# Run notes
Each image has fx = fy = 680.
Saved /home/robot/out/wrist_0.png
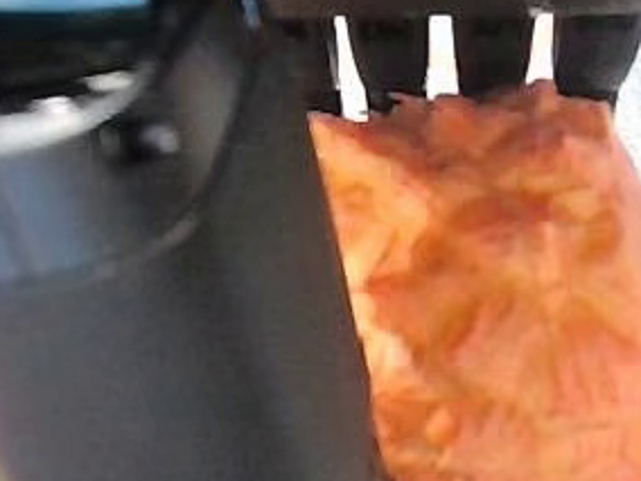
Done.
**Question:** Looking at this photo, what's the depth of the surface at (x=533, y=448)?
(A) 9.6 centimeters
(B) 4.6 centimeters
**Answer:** (A) 9.6 centimeters

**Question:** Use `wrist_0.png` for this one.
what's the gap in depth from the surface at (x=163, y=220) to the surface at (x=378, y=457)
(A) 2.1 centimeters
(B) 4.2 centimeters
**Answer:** (B) 4.2 centimeters

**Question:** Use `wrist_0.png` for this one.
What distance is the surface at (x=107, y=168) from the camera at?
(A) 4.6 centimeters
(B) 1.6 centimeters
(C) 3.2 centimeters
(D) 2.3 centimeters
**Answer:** (A) 4.6 centimeters

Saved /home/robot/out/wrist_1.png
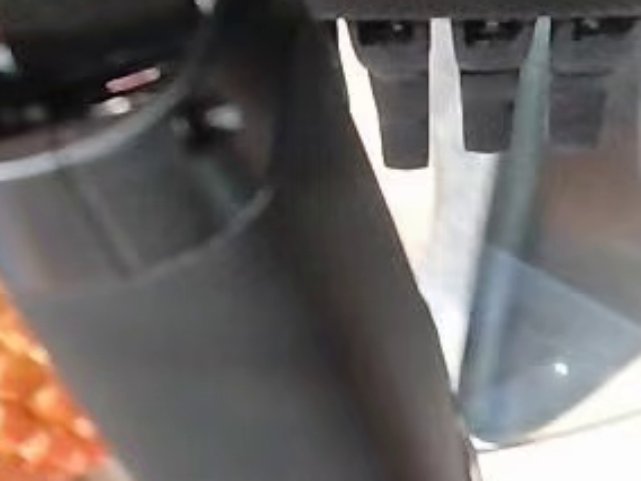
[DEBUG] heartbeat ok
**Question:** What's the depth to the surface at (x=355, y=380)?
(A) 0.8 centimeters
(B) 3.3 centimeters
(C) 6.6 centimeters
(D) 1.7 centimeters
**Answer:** (C) 6.6 centimeters

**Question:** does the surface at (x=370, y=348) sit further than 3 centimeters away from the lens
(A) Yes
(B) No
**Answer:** (A) Yes

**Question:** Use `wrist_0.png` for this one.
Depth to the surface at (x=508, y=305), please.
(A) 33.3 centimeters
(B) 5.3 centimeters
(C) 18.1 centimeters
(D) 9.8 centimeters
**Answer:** (D) 9.8 centimeters

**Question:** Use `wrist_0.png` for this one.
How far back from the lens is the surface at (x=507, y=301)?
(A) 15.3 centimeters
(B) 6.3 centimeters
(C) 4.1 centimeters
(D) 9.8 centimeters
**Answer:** (D) 9.8 centimeters

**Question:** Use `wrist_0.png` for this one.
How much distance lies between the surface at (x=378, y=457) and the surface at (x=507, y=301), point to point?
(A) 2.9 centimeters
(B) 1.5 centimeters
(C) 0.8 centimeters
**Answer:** (A) 2.9 centimeters

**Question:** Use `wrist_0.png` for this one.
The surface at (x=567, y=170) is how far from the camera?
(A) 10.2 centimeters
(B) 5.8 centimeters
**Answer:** (A) 10.2 centimeters

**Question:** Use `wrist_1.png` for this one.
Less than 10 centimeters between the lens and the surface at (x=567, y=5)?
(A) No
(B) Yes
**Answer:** (B) Yes

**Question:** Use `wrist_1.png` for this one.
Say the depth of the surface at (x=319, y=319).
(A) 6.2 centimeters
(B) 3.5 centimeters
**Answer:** (A) 6.2 centimeters

